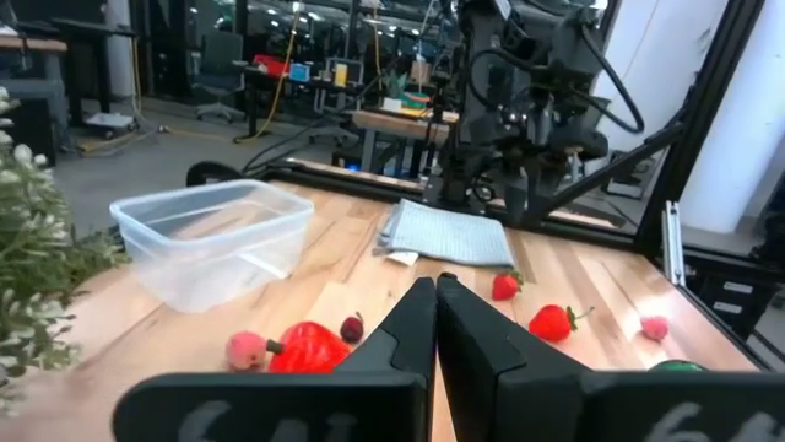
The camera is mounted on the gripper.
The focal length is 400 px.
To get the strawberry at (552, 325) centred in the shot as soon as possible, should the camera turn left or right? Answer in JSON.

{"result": "right"}

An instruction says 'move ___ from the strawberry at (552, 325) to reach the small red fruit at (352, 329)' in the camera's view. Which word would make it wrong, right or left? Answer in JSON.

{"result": "right"}

